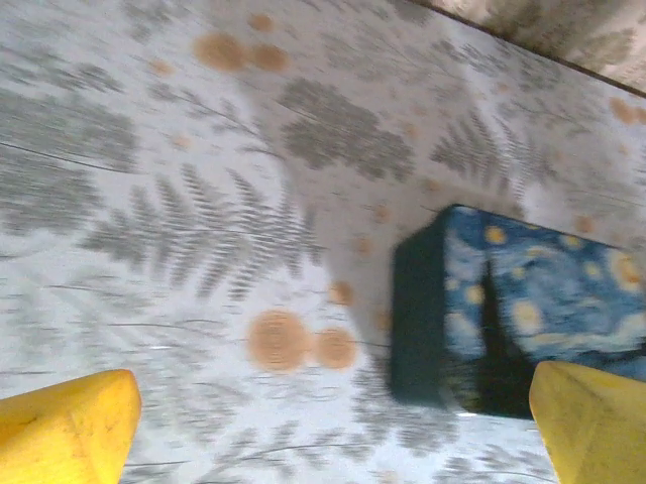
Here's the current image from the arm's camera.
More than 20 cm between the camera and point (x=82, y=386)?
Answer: No.
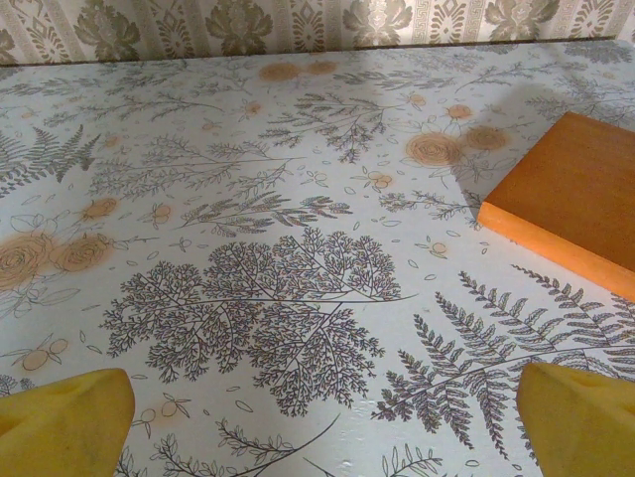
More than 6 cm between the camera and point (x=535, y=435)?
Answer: Yes.
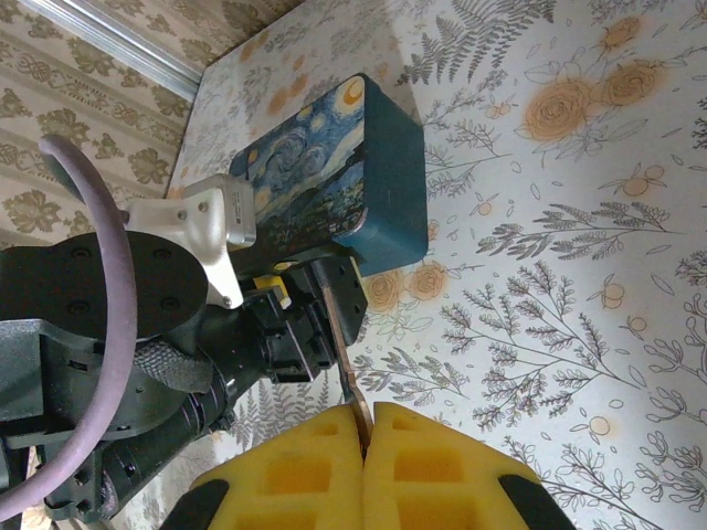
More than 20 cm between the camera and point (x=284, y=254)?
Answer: Yes.
